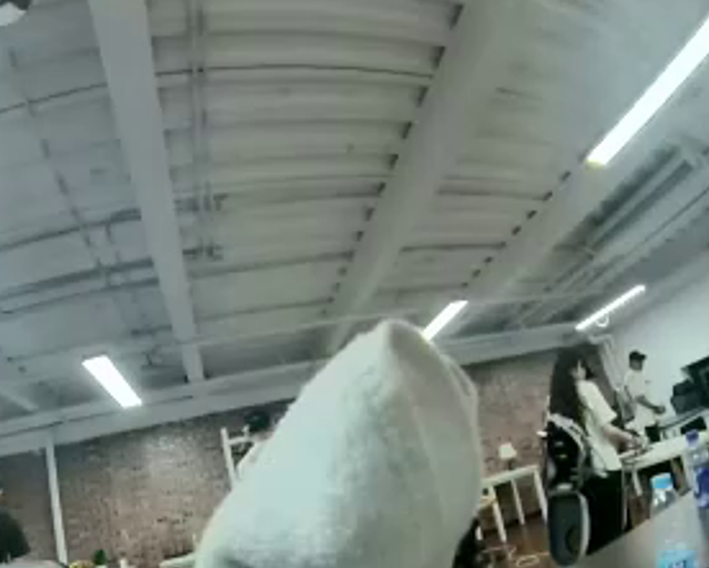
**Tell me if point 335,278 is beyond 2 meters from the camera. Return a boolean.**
true

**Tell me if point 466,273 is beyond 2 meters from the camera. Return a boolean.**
true

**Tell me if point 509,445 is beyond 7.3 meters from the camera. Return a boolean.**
false

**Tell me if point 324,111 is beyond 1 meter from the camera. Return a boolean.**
true

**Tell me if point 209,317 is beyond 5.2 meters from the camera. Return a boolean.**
false

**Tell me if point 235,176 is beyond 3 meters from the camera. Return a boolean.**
false

